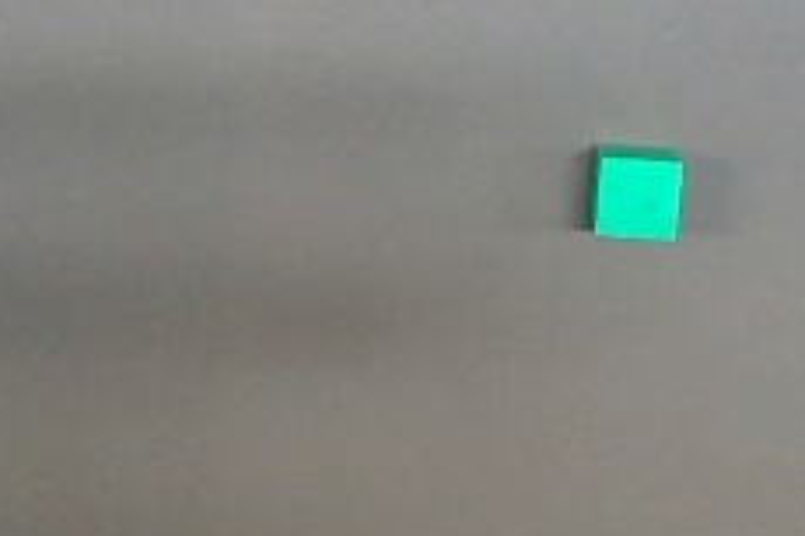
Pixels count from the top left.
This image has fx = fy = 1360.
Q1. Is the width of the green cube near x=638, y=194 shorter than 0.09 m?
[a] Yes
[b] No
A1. [a] Yes

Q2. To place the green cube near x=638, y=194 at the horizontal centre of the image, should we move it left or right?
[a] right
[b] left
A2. [b] left

